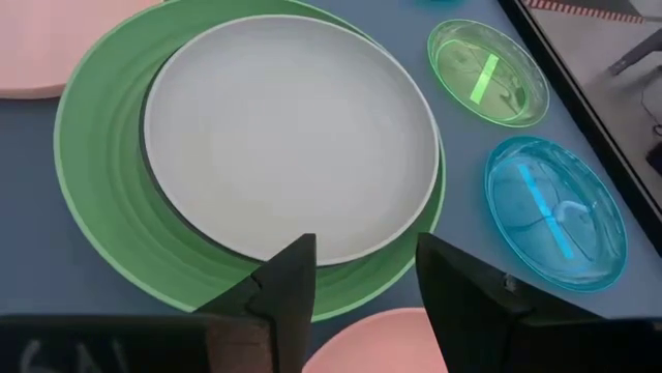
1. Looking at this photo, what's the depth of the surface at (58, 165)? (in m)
Around 0.174 meters.
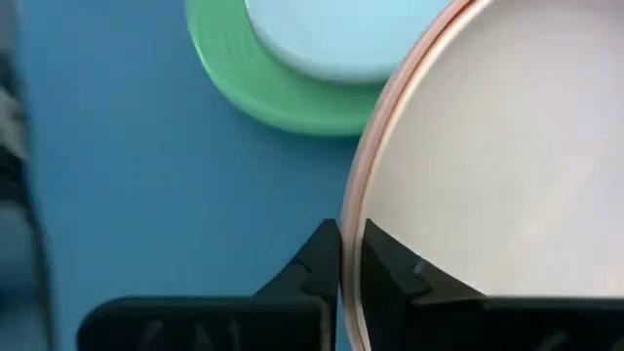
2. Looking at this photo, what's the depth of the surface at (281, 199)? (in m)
Around 0.248 meters.
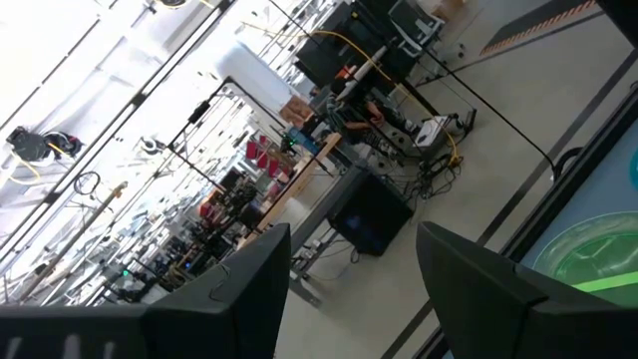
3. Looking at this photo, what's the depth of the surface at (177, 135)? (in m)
Around 3.210 meters.
